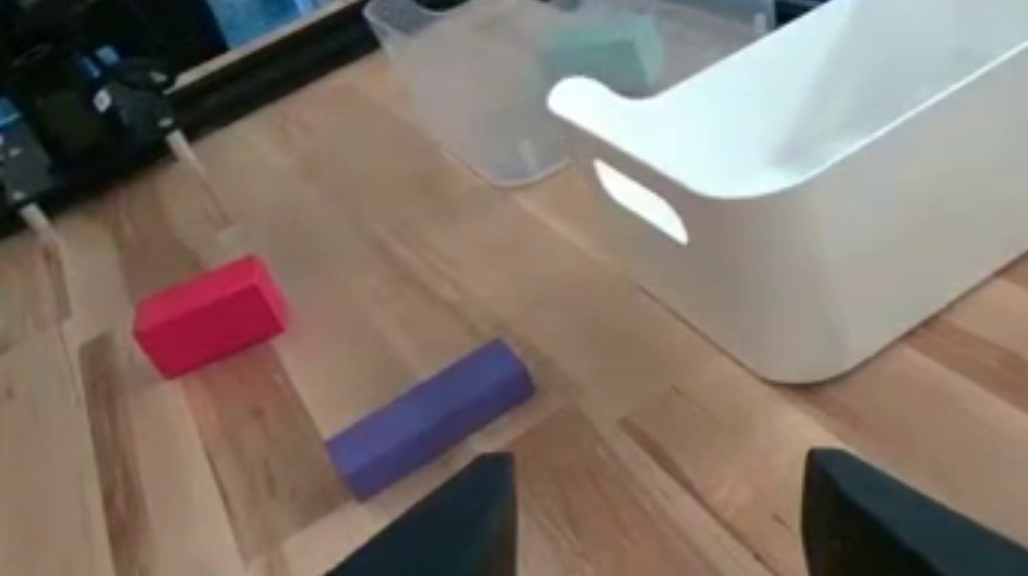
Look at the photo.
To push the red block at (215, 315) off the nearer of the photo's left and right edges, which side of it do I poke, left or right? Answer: right
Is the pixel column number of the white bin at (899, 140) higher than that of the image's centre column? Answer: yes
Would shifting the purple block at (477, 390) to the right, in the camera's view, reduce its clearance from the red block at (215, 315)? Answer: no
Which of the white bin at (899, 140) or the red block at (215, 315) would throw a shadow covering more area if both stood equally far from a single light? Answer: the white bin
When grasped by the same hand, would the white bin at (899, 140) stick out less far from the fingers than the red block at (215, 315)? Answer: no
